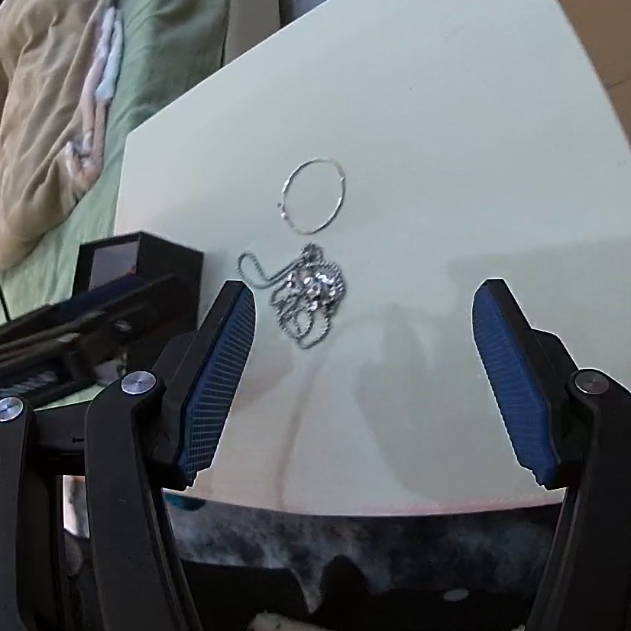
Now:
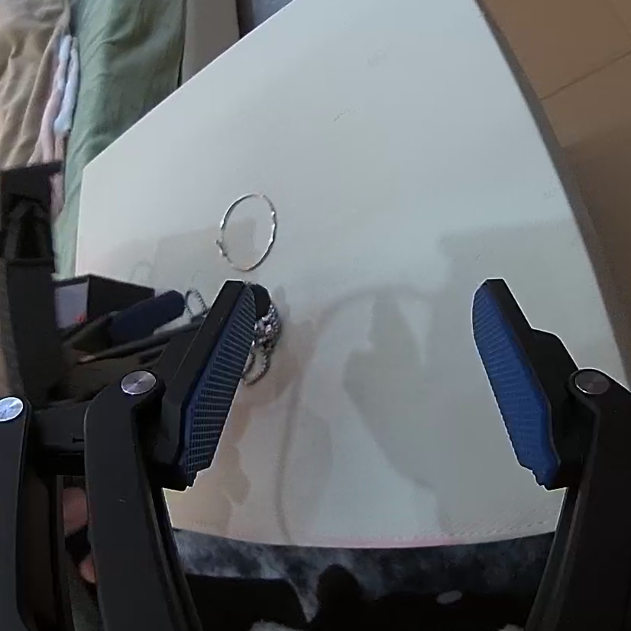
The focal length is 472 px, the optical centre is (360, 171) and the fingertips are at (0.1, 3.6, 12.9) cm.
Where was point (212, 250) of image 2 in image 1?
[272, 213]
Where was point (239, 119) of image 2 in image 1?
[303, 90]
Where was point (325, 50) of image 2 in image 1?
[395, 29]
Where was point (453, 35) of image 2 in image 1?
[527, 20]
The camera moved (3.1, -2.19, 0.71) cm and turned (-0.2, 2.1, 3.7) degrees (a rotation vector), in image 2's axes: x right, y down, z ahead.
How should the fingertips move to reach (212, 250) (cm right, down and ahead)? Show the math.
In image 1: (272, 213)
Lens distortion: too large to triangulate
Depth by eye ≈ 31.1 cm
Right of the camera ≈ -10.2 cm
Down from the camera ≈ 5.5 cm
Offset = (right, down, depth) - fingertips = (-10.2, 5.5, 31.1) - (0.1, 3.6, 12.9) = (-10.3, 1.9, 18.2) cm
Between the fingers? no
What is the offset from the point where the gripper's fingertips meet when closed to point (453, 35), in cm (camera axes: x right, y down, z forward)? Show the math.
In image 1: (527, 20)
Lens distortion: too large to triangulate
Depth by eye ≈ 25.1 cm
Right of the camera ≈ 5.2 cm
Down from the camera ≈ -7.6 cm
Offset = (right, down, depth) - fingertips = (5.2, -7.6, 25.1) - (0.1, 3.6, 12.9) = (5.1, -11.2, 12.2) cm
Between the fingers? no
